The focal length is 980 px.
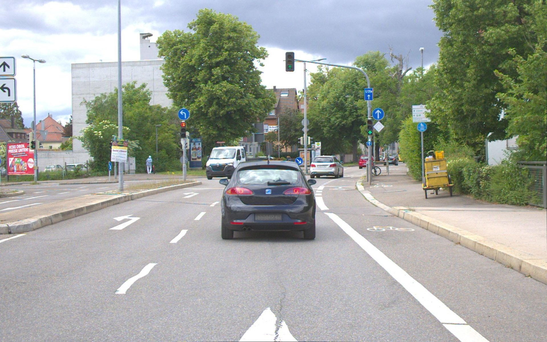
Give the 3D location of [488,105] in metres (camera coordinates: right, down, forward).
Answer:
(6.06, -1.71, 27.32)

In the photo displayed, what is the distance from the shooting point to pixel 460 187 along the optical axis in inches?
1199

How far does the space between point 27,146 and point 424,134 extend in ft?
147

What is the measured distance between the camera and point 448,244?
17.5 metres

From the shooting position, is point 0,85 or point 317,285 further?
point 0,85

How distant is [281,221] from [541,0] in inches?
553

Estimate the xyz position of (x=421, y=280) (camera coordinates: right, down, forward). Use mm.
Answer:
(1921, 1429, 12507)

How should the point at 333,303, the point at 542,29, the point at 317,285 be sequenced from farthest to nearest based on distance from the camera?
the point at 542,29
the point at 317,285
the point at 333,303

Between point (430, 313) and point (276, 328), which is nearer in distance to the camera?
point (276, 328)

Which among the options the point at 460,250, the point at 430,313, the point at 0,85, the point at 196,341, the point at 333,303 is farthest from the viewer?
the point at 0,85

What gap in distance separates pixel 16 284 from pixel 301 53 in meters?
38.0

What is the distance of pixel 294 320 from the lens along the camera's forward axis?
376 inches

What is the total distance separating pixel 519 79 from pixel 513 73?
4.69 feet

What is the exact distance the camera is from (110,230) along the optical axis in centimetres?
2005

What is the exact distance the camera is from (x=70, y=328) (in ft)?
29.0

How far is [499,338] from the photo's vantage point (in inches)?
339

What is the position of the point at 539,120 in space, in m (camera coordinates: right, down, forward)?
(6.35, -1.11, 23.17)

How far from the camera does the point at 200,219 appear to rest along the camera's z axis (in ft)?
79.4

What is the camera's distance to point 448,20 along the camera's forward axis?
93.5 ft

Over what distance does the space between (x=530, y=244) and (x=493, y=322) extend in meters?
6.44

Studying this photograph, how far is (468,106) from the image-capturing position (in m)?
27.9

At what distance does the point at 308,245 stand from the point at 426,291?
5.80 metres

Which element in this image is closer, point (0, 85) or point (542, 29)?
point (0, 85)
